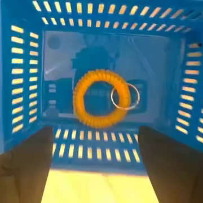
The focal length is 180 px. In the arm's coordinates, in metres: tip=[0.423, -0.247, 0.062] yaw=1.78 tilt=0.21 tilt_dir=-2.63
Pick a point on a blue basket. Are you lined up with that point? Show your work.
Blue basket: pixel (92, 84)
Going straight down, the gripper lands at: (95, 112)
Offset right in the image ≈ -0.003 m
Offset up in the image ≈ 0.025 m
Image right, in the arm's axes = (cos(yaw), sin(yaw)) = (cos(1.78), sin(1.78)) = (-0.208, 0.978)
Image up, in the arm's axes = (-sin(yaw), cos(yaw)) = (-0.978, -0.208)
Move = offset right × image right + offset up × image up = -0.003 × (-0.208, 0.978) + 0.025 × (-0.978, -0.208) = (-0.024, -0.008) m
New position = tip + move = (0.423, -0.247) + (-0.024, -0.008) = (0.399, -0.255) m
Distance to move = √((-0.024)² + (-0.008)²) = 0.025 m
Lined up (within 0.02 m)? 0.025 ≥ 0.02, so no
